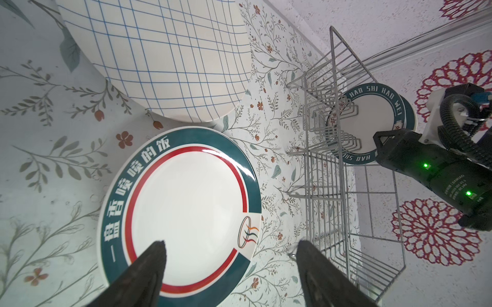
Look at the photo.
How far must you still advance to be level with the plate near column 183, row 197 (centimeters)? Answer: 10.4
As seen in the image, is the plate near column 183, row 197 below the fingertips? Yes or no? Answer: no
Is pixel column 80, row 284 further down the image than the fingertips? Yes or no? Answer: yes
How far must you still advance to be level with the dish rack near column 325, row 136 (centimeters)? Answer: 35.8
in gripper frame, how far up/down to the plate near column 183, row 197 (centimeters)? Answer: down: 5.5
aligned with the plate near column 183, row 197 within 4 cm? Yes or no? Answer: no
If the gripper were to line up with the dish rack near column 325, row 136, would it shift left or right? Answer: right
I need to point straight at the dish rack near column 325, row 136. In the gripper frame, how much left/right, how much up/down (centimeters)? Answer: right: 24.1; down: 8.3
